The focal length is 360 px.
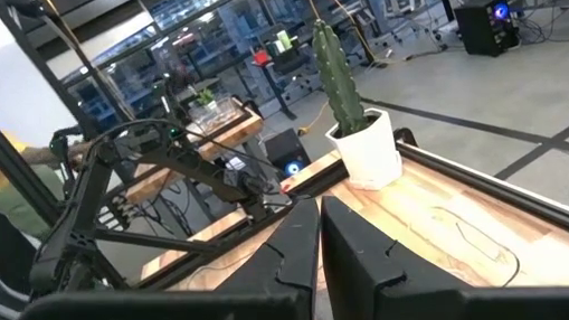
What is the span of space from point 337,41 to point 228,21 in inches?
172.72

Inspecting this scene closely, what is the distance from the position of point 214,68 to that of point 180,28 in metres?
0.647

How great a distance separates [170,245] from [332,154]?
1.618 feet

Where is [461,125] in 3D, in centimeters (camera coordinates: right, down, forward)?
(123.7, -23.9, 251.2)

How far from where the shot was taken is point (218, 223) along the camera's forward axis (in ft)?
3.327

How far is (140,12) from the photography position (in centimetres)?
461.3

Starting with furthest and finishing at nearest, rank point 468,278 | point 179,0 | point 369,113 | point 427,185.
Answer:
point 179,0 > point 369,113 > point 427,185 > point 468,278

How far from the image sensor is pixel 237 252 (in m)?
0.856

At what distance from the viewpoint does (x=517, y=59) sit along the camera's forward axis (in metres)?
2.954

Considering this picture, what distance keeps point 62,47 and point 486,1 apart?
4684mm

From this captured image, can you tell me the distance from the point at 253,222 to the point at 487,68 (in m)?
2.979

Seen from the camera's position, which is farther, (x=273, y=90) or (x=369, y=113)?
(x=273, y=90)

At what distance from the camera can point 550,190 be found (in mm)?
1653

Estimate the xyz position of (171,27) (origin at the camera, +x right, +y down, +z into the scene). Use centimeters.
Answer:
(-144.1, -169.4, 462.8)

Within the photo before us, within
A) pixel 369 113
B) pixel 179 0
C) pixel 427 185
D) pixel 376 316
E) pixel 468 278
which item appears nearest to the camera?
pixel 376 316

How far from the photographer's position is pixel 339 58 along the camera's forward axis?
717 millimetres

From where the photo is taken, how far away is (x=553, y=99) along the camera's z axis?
2.249 metres

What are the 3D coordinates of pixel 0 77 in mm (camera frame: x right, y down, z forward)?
(-2589, -749, 3318)

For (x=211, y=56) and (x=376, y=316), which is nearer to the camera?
(x=376, y=316)

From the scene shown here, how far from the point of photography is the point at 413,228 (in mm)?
641

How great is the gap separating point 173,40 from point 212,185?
4371 millimetres

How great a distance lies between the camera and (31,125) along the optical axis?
11.158 ft

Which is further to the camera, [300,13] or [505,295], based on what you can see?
[300,13]
